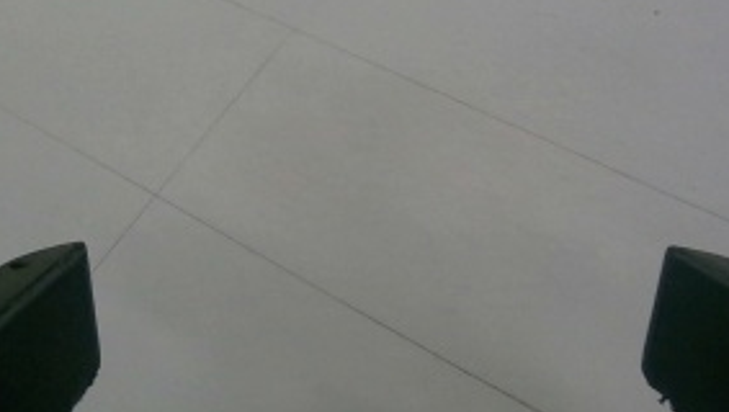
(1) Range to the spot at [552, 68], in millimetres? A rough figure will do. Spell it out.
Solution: Two hundred thirty-one millimetres
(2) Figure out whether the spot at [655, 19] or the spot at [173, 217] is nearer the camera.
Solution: The spot at [173, 217]
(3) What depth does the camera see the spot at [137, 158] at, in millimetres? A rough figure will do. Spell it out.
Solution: Two hundred three millimetres
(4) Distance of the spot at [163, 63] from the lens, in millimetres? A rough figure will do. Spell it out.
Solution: Two hundred twenty-five millimetres
